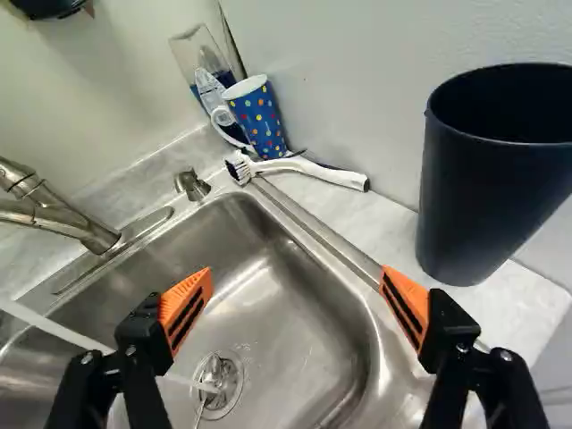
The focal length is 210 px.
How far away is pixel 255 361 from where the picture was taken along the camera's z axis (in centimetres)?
41.7

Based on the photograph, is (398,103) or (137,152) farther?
(137,152)

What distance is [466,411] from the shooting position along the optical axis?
0.15 meters

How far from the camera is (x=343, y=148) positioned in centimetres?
33.0

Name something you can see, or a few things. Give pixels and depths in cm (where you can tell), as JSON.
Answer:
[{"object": "dark tumbler", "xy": [492, 179], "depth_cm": 10.8}, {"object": "white-handled brush", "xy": [307, 168], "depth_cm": 37.4}, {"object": "sink", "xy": [286, 308], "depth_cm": 45.7}, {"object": "clear container", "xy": [200, 67]}]

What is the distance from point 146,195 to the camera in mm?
477

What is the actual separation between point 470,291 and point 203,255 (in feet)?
1.50

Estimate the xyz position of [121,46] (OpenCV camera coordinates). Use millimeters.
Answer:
(-304, -310, 361)

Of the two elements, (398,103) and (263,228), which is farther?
(263,228)

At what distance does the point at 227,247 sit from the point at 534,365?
1.583 feet

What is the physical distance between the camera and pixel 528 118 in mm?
137

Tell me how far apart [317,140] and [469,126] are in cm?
24.9

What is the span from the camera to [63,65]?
33.1 cm

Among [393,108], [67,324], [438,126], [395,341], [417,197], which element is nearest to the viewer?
[438,126]

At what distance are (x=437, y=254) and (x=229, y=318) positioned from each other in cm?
44.8

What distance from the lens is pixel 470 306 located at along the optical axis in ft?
0.65

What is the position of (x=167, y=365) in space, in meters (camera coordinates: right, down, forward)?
(-0.072, 0.081, 0.120)

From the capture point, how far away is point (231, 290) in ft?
1.69
